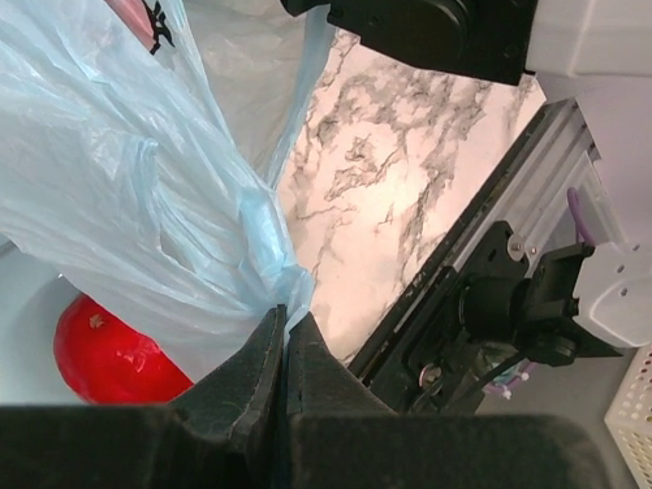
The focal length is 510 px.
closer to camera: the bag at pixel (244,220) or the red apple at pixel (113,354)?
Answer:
The bag
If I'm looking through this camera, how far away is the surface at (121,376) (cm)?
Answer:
~24.8 cm
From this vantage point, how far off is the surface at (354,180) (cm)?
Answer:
~43.0 cm
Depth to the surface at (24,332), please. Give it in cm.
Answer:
~27.6 cm
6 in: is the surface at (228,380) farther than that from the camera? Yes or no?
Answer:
No
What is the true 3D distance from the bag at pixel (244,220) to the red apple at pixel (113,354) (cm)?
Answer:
~13.2 cm
